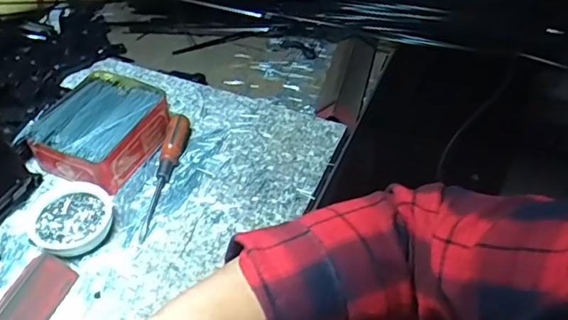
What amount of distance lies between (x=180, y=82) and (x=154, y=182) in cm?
17.0

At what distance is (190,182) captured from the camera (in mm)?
544

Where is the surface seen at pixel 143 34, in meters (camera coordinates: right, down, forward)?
(-0.207, -0.185, 0.783)

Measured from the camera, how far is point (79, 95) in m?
0.582

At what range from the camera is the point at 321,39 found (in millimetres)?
750

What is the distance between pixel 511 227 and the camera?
312 millimetres

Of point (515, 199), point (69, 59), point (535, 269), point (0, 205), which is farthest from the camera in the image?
point (69, 59)

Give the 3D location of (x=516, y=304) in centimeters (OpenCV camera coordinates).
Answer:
(12.7, 7.9, 29.1)

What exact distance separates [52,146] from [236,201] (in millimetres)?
190

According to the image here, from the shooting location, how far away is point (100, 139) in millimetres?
536

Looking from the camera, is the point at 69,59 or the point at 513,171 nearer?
the point at 69,59

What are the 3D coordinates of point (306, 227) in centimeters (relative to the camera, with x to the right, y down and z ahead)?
(1.5, 4.4, 34.5)

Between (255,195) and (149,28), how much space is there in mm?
387

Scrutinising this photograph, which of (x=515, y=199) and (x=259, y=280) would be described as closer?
(x=259, y=280)

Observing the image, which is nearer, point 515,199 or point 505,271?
point 505,271

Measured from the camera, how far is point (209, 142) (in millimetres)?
587

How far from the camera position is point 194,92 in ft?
2.137

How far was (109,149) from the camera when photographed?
0.532 meters

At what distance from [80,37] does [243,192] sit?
38.2cm

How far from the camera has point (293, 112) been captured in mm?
629

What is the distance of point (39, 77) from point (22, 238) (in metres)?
0.209

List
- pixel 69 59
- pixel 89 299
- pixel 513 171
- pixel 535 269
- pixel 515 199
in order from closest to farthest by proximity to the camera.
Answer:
1. pixel 535 269
2. pixel 515 199
3. pixel 89 299
4. pixel 69 59
5. pixel 513 171

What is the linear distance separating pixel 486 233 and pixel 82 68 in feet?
1.792
